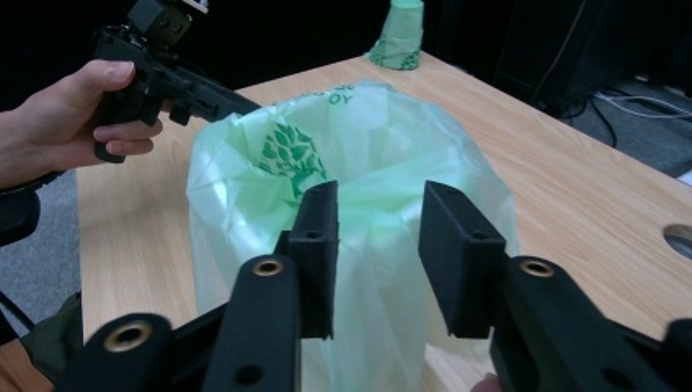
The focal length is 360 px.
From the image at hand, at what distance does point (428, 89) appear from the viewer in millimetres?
572

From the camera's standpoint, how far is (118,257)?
1.130ft

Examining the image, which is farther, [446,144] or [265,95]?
[265,95]

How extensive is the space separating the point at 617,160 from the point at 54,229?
5.095 ft

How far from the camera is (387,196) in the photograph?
170 mm

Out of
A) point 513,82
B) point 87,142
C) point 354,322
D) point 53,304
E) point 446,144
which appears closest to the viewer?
point 354,322

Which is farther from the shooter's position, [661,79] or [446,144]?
[661,79]

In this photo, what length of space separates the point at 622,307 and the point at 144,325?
358mm

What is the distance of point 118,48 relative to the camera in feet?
0.87

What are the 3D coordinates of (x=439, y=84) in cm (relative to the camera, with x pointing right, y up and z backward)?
(15.7, 18.6, -58.4)

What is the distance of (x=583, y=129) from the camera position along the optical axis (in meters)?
1.53

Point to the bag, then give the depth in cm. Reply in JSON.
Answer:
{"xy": [359, 164], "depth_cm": 23.0}

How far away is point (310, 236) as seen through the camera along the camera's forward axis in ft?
0.25

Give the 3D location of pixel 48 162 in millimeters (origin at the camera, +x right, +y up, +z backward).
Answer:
(-253, 29, -299)

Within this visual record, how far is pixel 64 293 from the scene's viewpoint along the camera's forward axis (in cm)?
102.9

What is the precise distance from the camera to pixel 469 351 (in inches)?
10.59

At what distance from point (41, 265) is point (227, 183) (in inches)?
51.50

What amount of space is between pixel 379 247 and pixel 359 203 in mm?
28
